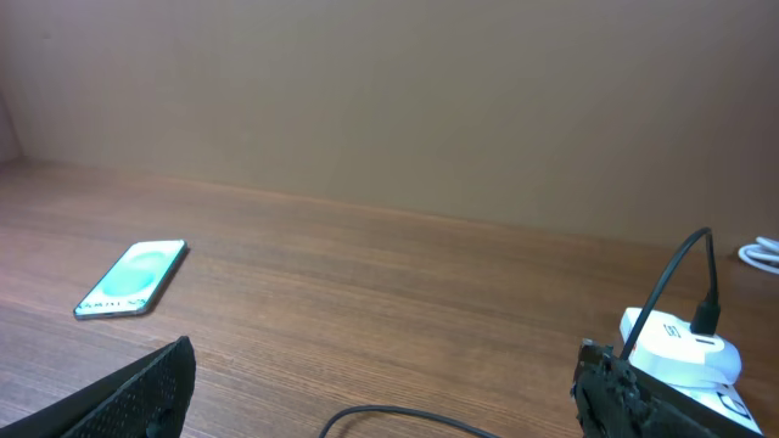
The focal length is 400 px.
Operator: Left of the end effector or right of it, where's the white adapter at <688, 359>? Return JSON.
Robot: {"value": "right"}
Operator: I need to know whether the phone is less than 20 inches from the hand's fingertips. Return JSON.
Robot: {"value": true}
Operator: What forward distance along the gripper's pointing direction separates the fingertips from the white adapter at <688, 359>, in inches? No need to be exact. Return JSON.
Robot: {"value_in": 6}
